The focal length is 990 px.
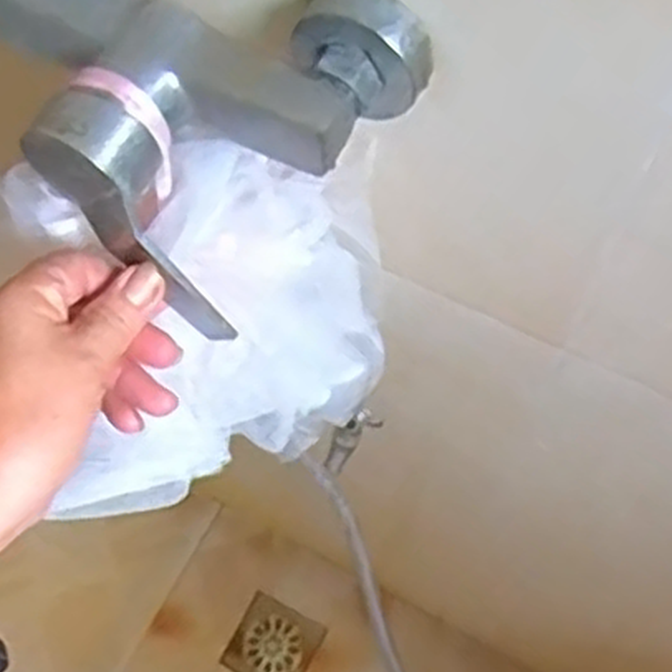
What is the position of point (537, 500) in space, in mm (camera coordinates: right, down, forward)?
(151, 124, 757)

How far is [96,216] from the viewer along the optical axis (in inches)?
16.52

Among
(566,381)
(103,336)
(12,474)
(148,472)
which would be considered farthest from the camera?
(566,381)

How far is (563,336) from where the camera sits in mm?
562

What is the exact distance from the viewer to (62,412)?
375 millimetres

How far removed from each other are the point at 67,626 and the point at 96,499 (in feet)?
2.936

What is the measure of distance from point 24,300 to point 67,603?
1.017 meters

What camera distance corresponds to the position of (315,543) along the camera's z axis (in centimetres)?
136.9

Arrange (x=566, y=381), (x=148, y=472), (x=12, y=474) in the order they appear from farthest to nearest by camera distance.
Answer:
(x=566, y=381) > (x=148, y=472) > (x=12, y=474)

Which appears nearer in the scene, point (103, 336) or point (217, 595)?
point (103, 336)

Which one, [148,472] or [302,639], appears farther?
[302,639]

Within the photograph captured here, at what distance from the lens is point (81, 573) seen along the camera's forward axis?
1324 millimetres

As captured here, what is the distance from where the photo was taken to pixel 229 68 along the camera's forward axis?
41.2 centimetres

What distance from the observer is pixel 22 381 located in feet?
1.204

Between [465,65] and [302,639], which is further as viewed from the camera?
[302,639]

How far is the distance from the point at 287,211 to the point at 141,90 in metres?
0.103

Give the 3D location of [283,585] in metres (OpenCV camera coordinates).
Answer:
(-0.070, 0.332, 1.328)

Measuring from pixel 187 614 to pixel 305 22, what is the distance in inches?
40.48

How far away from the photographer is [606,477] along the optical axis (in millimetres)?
680

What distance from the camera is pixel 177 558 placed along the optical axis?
4.376ft

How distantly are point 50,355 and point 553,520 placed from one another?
1.660ft

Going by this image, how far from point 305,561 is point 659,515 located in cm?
73.4

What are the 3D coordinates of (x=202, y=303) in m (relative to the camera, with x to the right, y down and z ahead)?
(-0.060, -0.014, 0.441)
